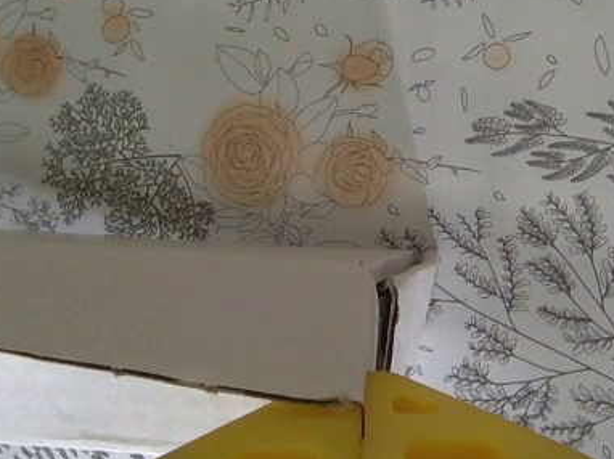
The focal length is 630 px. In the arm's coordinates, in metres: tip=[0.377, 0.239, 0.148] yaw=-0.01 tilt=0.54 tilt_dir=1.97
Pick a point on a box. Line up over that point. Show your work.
Box: at (272, 326)
Going straight down, the gripper lands at: (446, 288)
Gap right in the image ≈ -0.010 m
Gap up in the image ≈ 0.014 m, after correcting for the viewing angle (in raw pixels, the point is below the landing spot)
Image right, in the arm's axes = (cos(yaw), sin(yaw)) = (cos(-0.01), sin(-0.01)) = (1.000, -0.010)
Image up, in the arm's axes = (-sin(yaw), cos(yaw)) = (0.010, 1.000)
Move = gap right * image right + gap up * image up = -0.010 * (1.000, -0.010) + 0.014 * (0.010, 1.000) = (-0.010, 0.014) m
Target = tip + move = (0.377, 0.239) + (-0.010, 0.014) = (0.367, 0.253) m
Distance to move = sqrt((-0.010)^2 + 0.014^2) = 0.017 m
Lined up before moving (within 0.02 m)? 0.017 < 0.02, so yes
